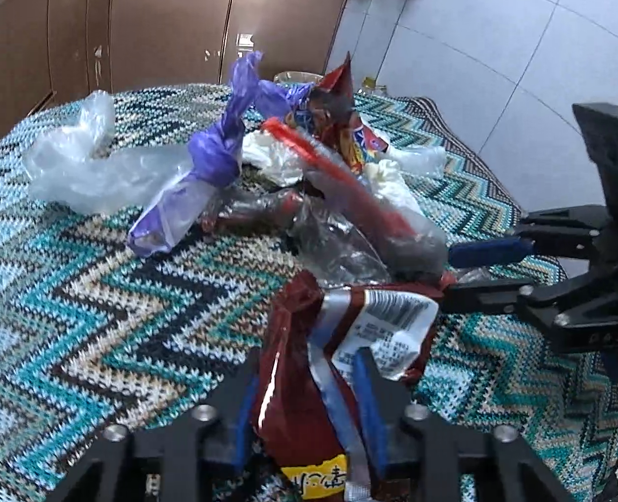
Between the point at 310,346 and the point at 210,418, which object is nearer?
the point at 210,418

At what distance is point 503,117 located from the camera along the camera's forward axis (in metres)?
0.649

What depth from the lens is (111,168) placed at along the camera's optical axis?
0.135 m

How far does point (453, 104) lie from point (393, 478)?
1005mm

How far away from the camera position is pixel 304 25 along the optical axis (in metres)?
0.985

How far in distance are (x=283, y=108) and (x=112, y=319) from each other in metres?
0.216

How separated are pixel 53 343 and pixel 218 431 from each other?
106 mm

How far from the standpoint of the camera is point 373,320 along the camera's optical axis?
0.365 feet

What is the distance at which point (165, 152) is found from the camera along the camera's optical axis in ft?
0.499

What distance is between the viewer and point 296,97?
0.855ft

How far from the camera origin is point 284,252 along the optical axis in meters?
0.174

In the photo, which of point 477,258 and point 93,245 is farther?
point 477,258

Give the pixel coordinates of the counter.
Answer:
(43, 289)

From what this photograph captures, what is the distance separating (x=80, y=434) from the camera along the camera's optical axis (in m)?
0.082

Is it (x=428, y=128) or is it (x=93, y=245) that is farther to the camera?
(x=428, y=128)

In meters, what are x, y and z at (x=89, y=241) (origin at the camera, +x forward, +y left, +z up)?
(0.146, 0.129, 0.008)

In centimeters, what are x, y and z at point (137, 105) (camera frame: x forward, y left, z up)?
(25.3, 17.7, 15.5)

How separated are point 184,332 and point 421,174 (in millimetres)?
229
